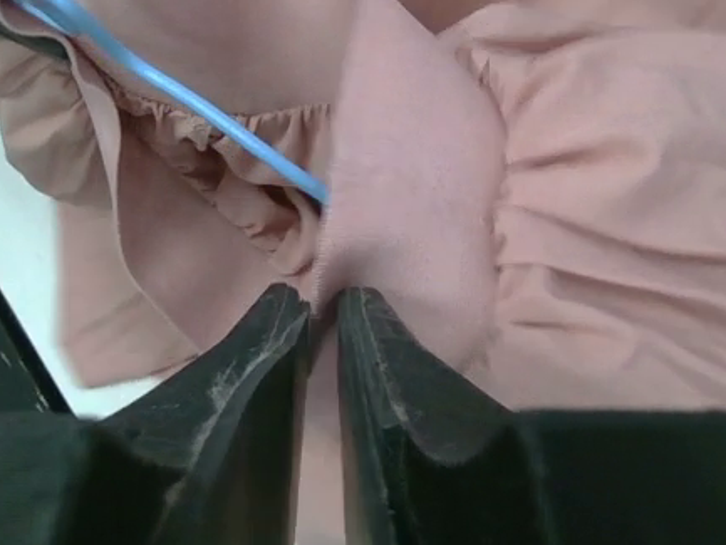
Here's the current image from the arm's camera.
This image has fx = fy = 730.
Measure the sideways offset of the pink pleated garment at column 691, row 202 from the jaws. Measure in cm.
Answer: 13.5 centimetres right.
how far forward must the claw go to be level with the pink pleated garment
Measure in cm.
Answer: 9.2 centimetres.
